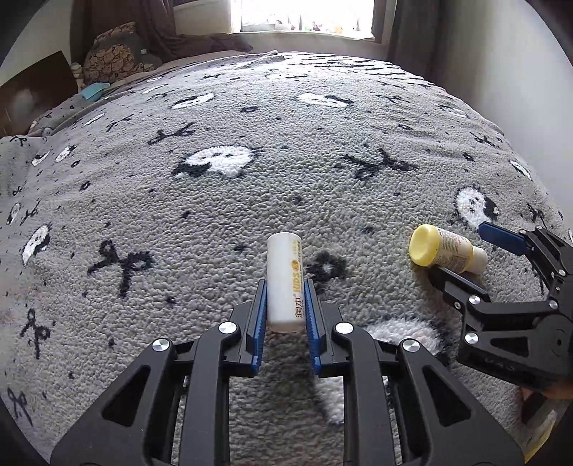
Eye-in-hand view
- point 102,195 depth from viewpoint: 206 mm
- the grey fleece blanket at 250,200 depth from viewpoint: 190 mm
- the white tube at 285,283 depth from viewpoint: 105 mm
- point 158,346 depth from viewpoint: 58 mm
